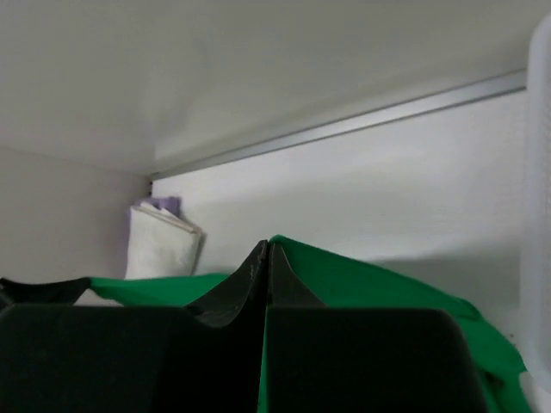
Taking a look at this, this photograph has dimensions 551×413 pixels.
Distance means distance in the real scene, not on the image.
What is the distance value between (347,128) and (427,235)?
0.217 metres

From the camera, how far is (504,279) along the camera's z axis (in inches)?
15.52

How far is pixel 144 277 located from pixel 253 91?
20.99 inches

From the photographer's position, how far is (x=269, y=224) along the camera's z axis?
0.641 metres

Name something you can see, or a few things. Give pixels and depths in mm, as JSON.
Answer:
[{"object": "lavender t-shirt", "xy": [164, 205], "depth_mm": 827}]

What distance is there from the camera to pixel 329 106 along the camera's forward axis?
0.521m

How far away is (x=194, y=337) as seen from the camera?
0.131ft

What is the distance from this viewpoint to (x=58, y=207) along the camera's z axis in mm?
800

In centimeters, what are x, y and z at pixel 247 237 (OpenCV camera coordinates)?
(-7.1, 6.7, 67.3)

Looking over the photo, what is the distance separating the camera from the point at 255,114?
550mm

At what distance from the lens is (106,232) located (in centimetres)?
88.1

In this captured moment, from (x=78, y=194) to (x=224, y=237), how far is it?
41.5 centimetres

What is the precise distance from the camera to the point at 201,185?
31.36 inches

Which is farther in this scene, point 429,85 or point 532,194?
point 429,85

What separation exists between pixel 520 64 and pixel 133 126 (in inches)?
23.32

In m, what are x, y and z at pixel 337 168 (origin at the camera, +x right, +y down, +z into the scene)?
(0.091, -0.060, 0.565)

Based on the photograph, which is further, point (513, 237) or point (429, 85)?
point (429, 85)

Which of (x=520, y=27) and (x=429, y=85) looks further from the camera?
(x=429, y=85)
